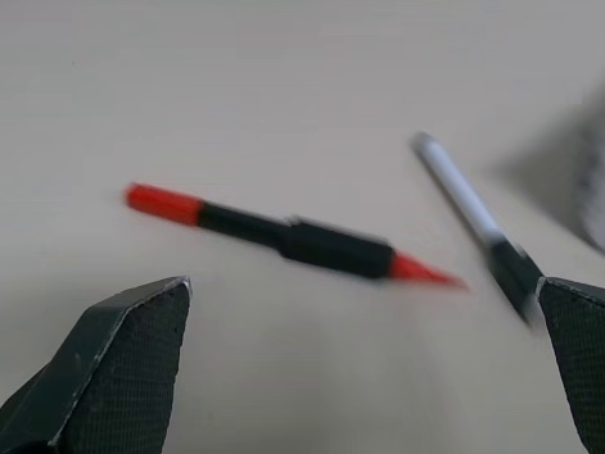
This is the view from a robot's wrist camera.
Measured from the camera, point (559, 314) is 0.092 m away.
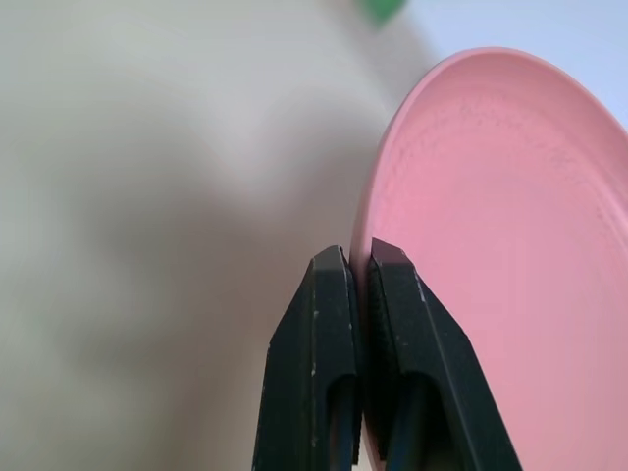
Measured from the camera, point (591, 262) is 0.190 m away.
